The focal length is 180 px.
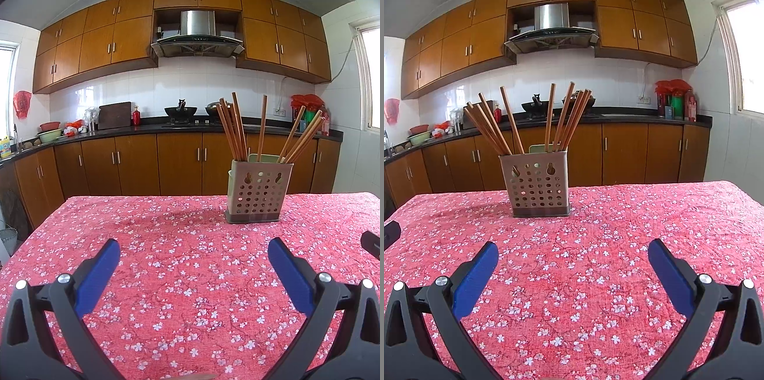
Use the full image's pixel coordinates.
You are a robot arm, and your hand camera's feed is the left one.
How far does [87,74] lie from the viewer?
1.50 meters

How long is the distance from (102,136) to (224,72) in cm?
152.0

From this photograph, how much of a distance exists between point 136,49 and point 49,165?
1.47 metres

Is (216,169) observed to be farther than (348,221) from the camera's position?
Yes

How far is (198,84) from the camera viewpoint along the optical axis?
1816 millimetres

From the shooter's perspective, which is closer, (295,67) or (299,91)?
(295,67)

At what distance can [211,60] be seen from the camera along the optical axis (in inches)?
66.66

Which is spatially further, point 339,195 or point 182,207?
point 339,195

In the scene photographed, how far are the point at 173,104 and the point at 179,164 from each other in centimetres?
83.7

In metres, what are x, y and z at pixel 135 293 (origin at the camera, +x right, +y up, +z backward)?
(-0.080, -0.151, -0.223)

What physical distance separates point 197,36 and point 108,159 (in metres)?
1.44

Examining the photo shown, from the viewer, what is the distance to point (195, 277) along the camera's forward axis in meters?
0.26

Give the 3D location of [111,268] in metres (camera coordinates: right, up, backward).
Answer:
(-0.051, -0.050, -0.100)

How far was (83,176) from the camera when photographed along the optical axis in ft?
5.30

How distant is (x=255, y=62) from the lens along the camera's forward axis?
4.744 ft

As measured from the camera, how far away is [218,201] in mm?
492

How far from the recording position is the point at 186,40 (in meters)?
1.24

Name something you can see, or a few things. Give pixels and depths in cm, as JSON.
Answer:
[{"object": "cutting board", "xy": [114, 116], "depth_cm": 187.1}, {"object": "wok", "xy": [180, 111], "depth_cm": 154.6}, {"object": "red floral tablecloth", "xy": [184, 243], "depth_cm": 33.6}, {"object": "grey perforated utensil holder", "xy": [257, 192], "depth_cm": 37.1}]
